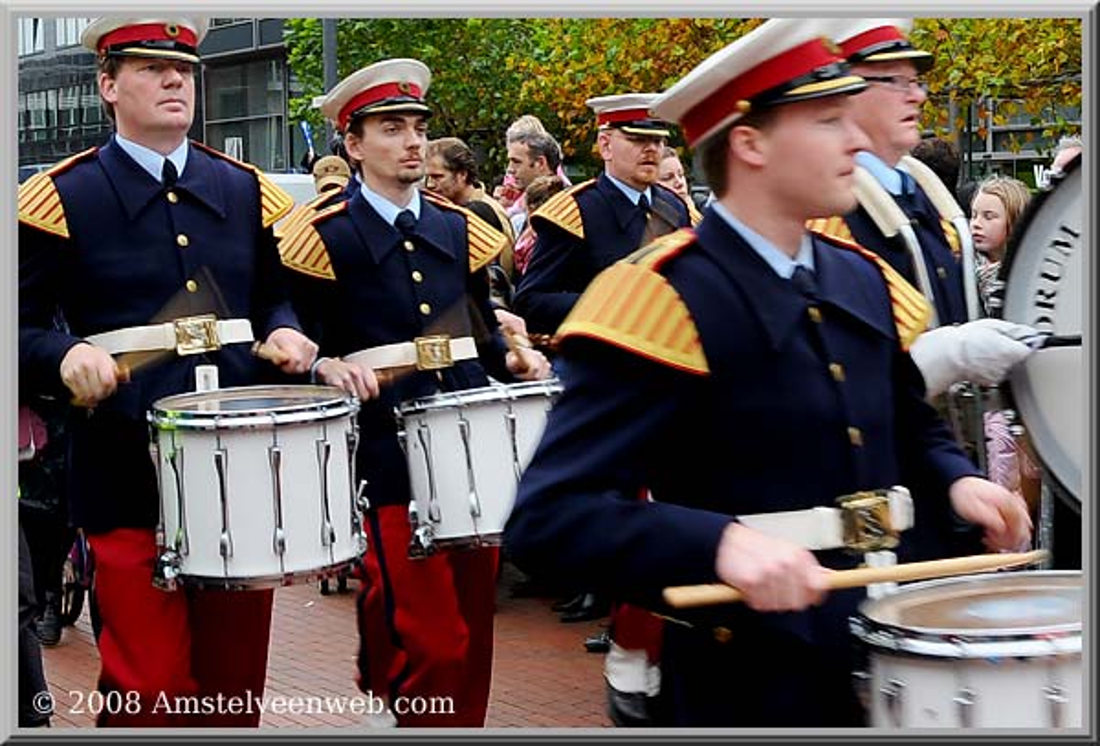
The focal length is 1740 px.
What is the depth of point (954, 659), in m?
2.598
